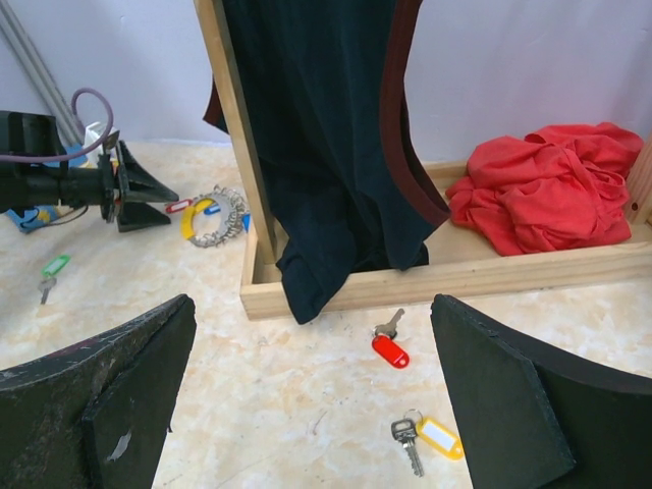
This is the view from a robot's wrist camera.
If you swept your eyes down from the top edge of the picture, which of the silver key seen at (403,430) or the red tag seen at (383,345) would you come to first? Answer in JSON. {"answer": "the red tag"}
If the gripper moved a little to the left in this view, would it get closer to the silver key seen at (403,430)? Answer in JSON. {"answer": "no"}
